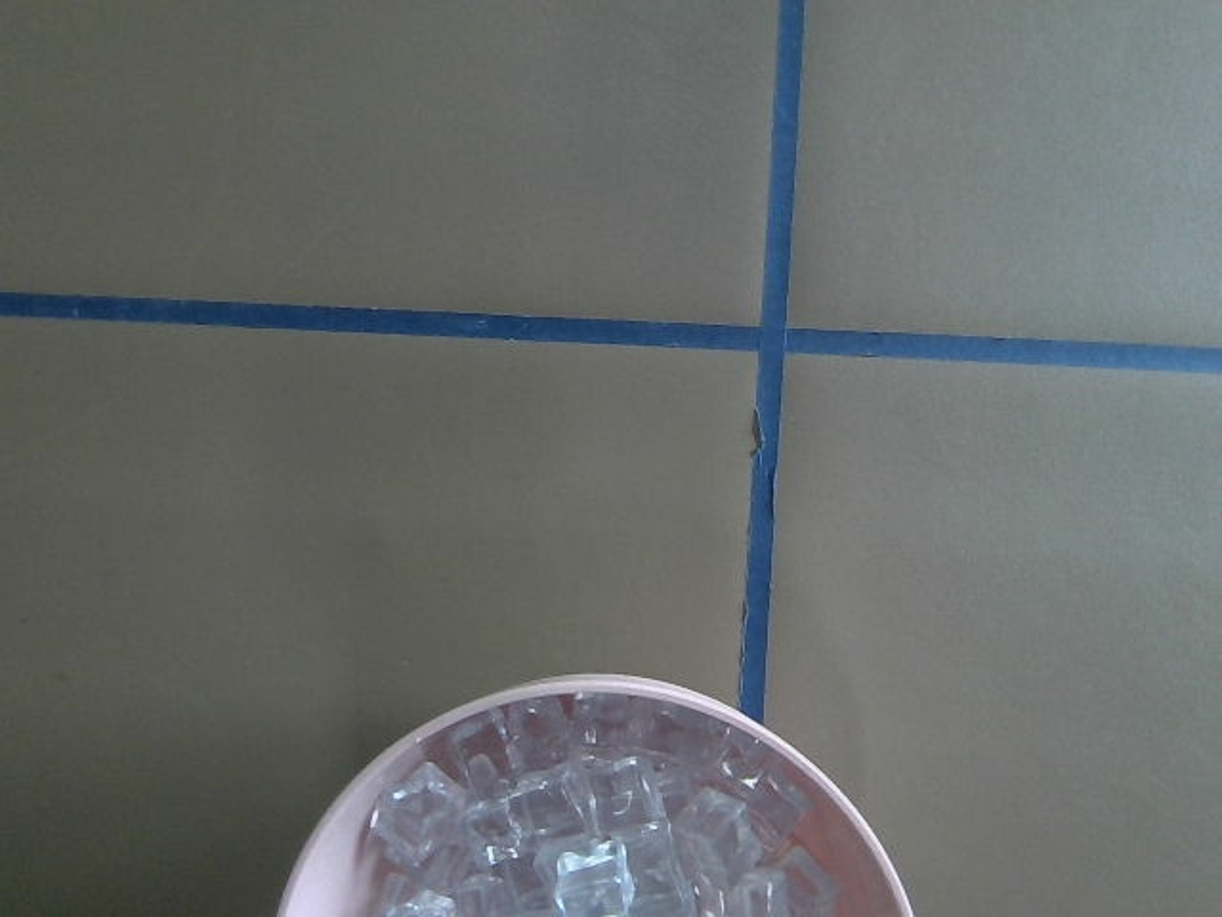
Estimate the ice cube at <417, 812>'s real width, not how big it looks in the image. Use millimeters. Approx. 32 mm.
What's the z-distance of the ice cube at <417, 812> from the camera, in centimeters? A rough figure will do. Approx. 31 cm.
